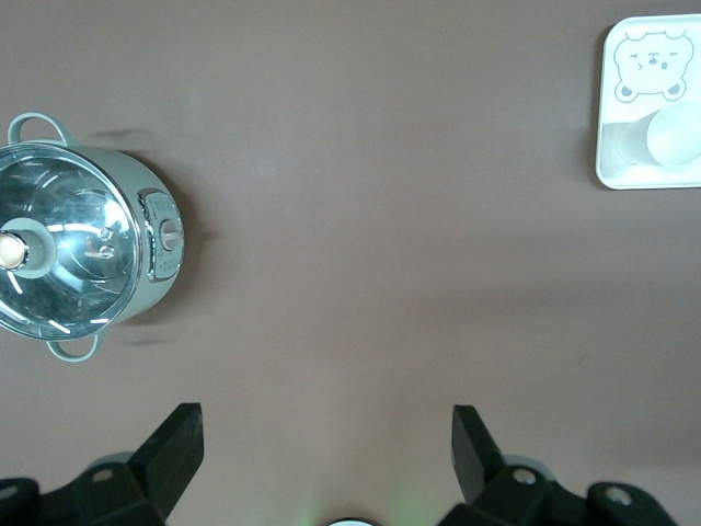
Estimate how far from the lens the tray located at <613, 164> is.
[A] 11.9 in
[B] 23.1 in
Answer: [B] 23.1 in
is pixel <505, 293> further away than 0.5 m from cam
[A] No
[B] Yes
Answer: [B] Yes
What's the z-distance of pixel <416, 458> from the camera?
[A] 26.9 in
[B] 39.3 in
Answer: [A] 26.9 in
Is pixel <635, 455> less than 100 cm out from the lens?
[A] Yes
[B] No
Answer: [A] Yes
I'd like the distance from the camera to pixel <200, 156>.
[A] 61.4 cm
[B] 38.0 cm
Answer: [A] 61.4 cm
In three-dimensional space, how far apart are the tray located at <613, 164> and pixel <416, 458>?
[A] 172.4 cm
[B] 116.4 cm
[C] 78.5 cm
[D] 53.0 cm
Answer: [D] 53.0 cm
